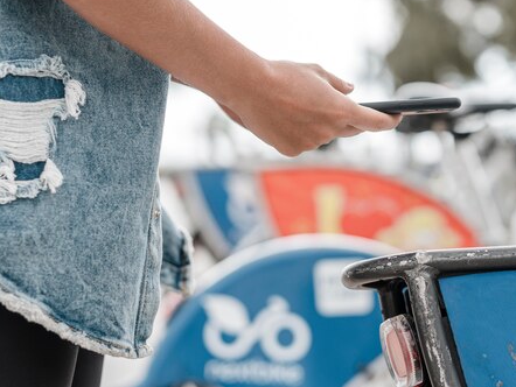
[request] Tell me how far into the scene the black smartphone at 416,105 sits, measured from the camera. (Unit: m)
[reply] That's 1.442 meters.
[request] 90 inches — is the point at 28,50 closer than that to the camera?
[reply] yes
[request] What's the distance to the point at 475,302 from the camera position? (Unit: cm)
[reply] The point at 475,302 sits about 135.5 centimeters away.
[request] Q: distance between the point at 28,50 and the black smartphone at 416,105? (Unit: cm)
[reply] Best guess: 38.9 centimeters.
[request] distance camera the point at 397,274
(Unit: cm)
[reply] About 136.4 centimeters.
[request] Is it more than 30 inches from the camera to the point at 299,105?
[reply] yes
